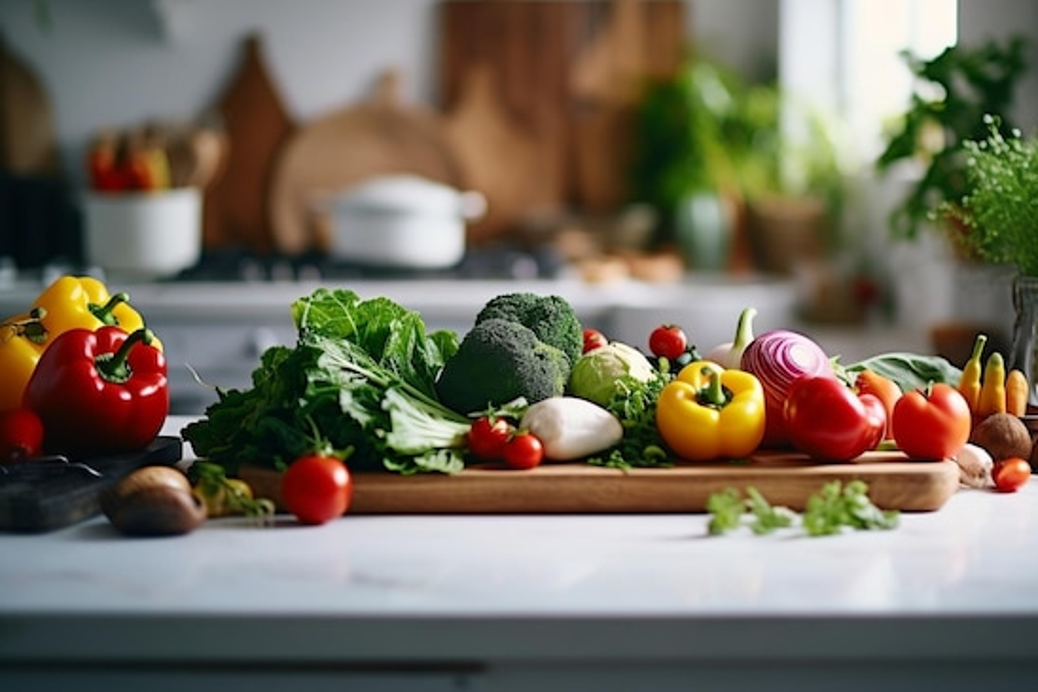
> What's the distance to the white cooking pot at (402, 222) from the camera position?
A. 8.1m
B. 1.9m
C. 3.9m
C.
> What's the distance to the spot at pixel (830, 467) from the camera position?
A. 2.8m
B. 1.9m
B.
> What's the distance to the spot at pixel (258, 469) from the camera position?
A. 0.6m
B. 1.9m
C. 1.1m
B.
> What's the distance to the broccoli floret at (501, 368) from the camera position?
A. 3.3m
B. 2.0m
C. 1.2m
B.
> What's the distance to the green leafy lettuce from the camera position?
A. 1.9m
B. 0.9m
A.
